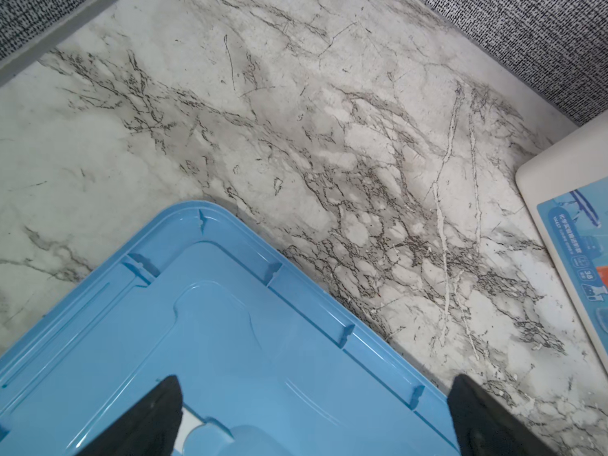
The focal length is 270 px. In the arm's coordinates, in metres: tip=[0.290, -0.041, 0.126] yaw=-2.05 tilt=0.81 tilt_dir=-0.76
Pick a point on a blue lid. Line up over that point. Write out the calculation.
Blue lid: pixel (195, 306)
Going straight down, the gripper lands at: (266, 358)
Error right in the image ≈ -0.053 m
Error up in the image ≈ 0.035 m
Image right, in the arm's axes = (cos(yaw), sin(yaw)) = (cos(-2.05), sin(-2.05)) = (-0.461, -0.887)
Image up, in the arm's axes = (-sin(yaw), cos(yaw)) = (0.887, -0.461)
Move = error right × image right + error up × image up = -0.053 × (-0.461, -0.887) + 0.035 × (0.887, -0.461) = (0.055, 0.031) m
New position = tip + move = (0.290, -0.041) + (0.055, 0.031) = (0.345, -0.010) m
Length of the move = √(0.055² + 0.031²) = 0.063 m
Already lined up (within 0.02 m)? 0.063 ≥ 0.02, so no
